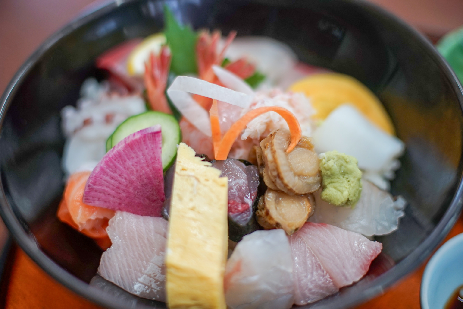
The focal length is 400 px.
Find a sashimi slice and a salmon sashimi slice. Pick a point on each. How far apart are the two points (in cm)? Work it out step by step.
Sashimi slice: at (363, 212), depth ≈ 15.2 cm
Salmon sashimi slice: at (84, 211), depth ≈ 15.1 cm
Offset across the image ≈ 10.7 cm
Depth offset = 15.2 - 15.1 = 0.1 cm
Distance = √(offset across the image² + depth offset²) = √(10.7² + 0.1²) = 10.7 cm
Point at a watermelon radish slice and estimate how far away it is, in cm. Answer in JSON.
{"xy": [129, 176], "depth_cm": 15.0}
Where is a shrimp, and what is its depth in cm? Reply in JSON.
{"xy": [209, 60], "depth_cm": 20.4}
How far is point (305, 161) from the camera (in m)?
0.14
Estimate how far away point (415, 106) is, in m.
0.19
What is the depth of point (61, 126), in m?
0.20
